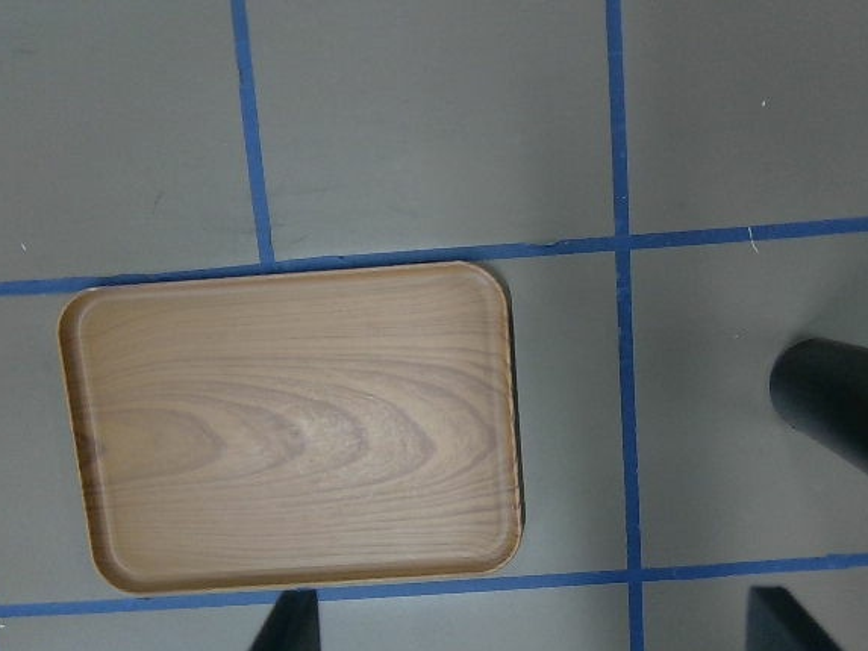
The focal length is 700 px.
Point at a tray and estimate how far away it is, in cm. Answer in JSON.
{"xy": [303, 427], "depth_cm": 49.9}
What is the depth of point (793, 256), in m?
0.478
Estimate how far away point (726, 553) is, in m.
0.510
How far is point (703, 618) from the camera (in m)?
0.517
